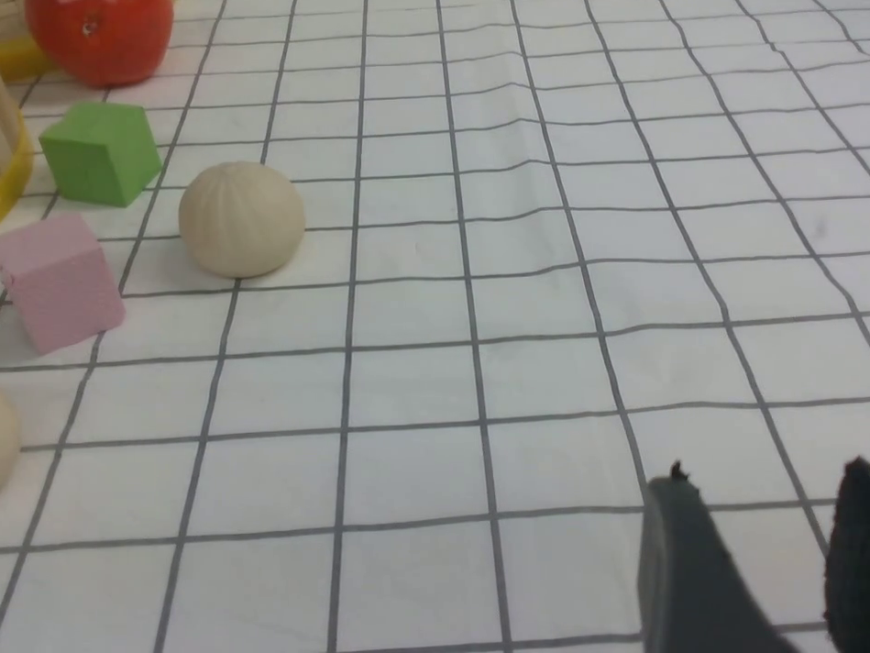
The green cube at (100, 149) — how wide is it in reality?
Options: 8 inches | 2 inches | 4 inches | 1 inch
Answer: 2 inches
The pink cube at (47, 255) vs the green cube at (100, 149), which is nearer the lens?
Options: the pink cube | the green cube
Answer: the pink cube
